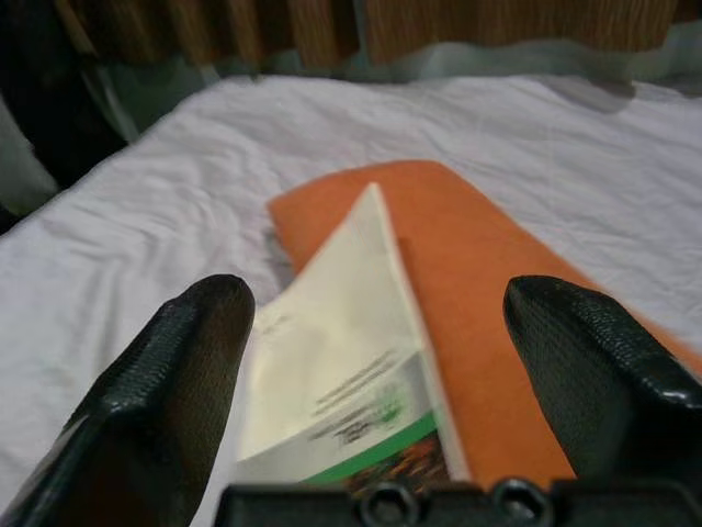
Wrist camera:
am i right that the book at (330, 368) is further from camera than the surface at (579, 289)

yes

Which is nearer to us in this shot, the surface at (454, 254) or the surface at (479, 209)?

the surface at (454, 254)

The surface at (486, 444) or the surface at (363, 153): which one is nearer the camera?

the surface at (486, 444)

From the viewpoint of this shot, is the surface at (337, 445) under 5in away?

no

